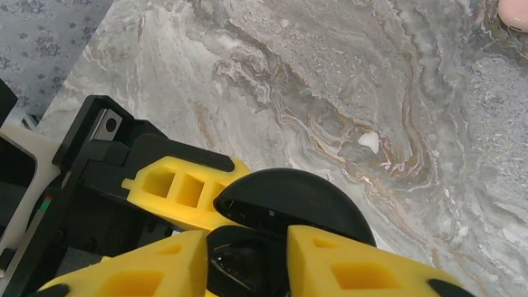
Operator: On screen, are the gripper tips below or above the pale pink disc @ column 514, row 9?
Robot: Below.
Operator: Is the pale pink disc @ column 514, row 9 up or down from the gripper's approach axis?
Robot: up
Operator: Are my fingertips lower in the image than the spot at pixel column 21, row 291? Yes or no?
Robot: No.
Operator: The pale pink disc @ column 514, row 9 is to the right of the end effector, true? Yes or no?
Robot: Yes.
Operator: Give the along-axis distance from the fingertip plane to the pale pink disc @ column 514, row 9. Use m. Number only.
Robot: 0.231
